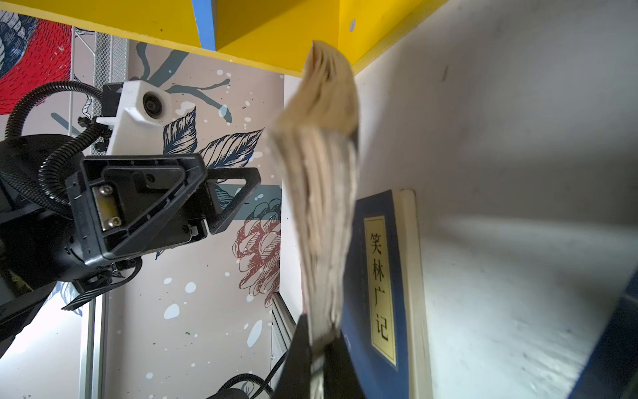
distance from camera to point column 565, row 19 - 8.5 cm
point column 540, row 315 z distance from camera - 9.1 cm
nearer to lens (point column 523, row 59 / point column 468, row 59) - point column 523, row 59
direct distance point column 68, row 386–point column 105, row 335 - 11.0 cm
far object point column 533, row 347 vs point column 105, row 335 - point column 105, row 335
